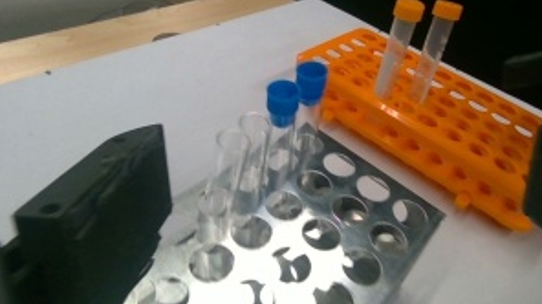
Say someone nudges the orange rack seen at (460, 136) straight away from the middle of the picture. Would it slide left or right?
right
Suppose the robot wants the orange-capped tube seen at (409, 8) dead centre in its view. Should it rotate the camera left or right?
right
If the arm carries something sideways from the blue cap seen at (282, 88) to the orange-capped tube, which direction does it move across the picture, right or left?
right
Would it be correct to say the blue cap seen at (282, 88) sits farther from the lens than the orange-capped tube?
no
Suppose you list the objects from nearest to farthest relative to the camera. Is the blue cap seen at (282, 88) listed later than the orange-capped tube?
no
